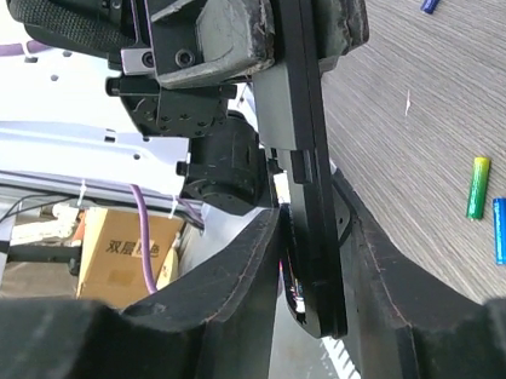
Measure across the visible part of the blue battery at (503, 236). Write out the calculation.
Real size ≈ 4.2 cm
Opposite edges: (501, 197), (505, 264)
Size in the image = √((505 - 501)² + (264 - 197)²) = 67 px
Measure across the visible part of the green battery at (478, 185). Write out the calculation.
Real size ≈ 4.2 cm
Opposite edges: (474, 218), (482, 157)
Size in the image = √((482 - 474)² + (218 - 157)²) = 62 px
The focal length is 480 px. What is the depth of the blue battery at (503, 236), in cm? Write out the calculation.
Distance from the camera = focal length × real size / size in the image = 480 × 4.2 / 67 = 30.1 cm
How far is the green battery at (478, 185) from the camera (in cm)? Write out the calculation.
Distance from the camera = focal length × real size / size in the image = 480 × 4.2 / 62 = 32.5 cm
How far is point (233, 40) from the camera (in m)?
0.115
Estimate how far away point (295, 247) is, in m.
0.134
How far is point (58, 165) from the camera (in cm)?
40.4
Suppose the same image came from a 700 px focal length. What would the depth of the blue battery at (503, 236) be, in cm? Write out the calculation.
Distance from the camera = focal length × real size / size in the image = 700 × 4.2 / 67 = 43.9 cm
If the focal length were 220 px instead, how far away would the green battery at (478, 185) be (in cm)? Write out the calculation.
Distance from the camera = focal length × real size / size in the image = 220 × 4.2 / 62 = 14.9 cm
